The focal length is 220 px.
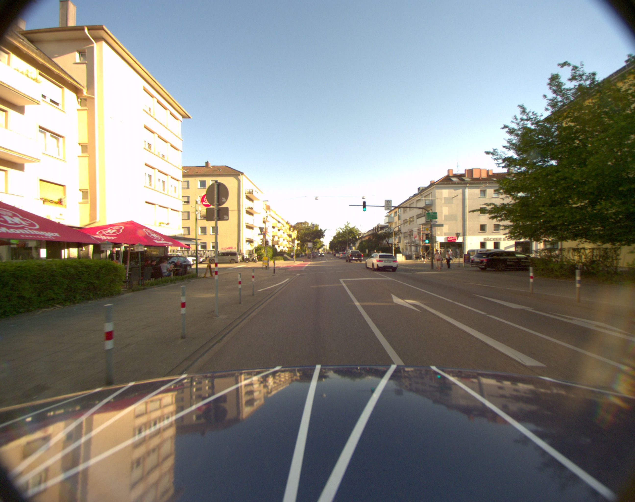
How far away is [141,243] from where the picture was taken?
9683mm

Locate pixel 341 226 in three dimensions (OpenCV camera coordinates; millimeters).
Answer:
(6944, -8324, 69048)

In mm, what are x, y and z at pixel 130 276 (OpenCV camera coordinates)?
(-7687, 917, 9095)

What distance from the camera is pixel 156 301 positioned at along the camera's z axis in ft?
24.6

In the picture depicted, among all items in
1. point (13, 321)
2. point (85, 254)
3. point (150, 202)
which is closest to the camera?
point (13, 321)

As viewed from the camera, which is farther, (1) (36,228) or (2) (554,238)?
(2) (554,238)

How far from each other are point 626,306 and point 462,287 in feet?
14.1

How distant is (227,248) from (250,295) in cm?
3383

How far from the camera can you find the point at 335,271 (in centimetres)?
1818

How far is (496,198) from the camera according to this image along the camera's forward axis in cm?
3577

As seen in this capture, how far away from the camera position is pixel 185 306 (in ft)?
22.6

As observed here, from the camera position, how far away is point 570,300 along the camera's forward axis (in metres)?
7.07

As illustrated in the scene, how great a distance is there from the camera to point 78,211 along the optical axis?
13.2 m

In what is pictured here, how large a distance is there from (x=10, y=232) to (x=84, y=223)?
9.55m

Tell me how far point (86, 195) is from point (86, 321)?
12.7 m

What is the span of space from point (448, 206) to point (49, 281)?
4199cm

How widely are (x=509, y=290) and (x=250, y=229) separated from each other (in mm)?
40797

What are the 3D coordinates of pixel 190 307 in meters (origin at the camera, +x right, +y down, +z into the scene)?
(-3.90, 1.65, 6.80)

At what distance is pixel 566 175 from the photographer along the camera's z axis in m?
8.60

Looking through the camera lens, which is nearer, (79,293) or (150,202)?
(79,293)

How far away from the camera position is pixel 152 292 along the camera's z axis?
9.12 m

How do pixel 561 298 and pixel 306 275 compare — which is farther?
pixel 306 275

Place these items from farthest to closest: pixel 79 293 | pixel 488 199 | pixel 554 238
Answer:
pixel 488 199 → pixel 554 238 → pixel 79 293
